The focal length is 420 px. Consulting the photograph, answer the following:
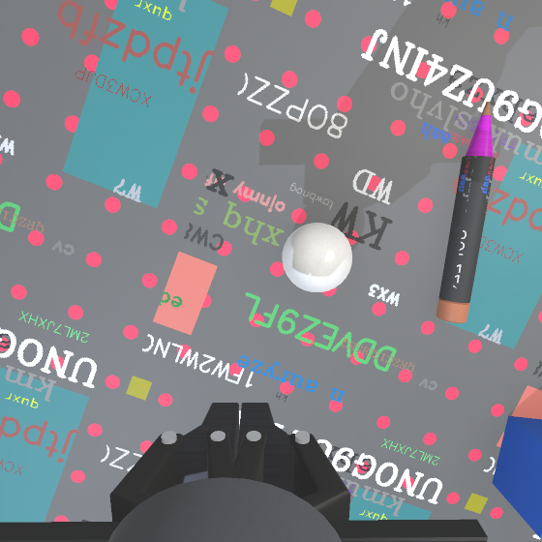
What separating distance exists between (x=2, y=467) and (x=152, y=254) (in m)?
0.172

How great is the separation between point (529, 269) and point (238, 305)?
188mm

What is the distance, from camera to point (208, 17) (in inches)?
9.21

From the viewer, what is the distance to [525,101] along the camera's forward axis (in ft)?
0.823

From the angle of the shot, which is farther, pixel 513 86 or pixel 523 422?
pixel 523 422

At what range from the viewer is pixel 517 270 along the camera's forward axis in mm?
268

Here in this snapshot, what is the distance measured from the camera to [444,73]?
0.806 feet

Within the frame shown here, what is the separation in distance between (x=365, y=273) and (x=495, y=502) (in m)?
0.192

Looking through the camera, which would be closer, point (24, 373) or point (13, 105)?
point (13, 105)

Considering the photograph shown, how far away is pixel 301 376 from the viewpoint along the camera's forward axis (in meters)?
0.272

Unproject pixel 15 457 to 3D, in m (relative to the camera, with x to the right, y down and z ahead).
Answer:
(-0.165, 0.120, 0.270)

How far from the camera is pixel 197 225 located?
25.2 cm

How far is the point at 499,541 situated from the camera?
11.83 inches

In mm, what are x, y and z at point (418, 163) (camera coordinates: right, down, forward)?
(89, -65, 253)

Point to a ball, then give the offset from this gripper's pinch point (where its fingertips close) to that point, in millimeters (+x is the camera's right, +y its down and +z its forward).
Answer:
[316,257], offset (35, -63, 65)

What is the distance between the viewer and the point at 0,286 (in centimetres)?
25.2

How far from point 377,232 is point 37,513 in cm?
28.8

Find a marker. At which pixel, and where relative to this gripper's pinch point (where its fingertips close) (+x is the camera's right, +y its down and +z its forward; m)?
(467, 224), offset (0.126, -0.084, 0.089)
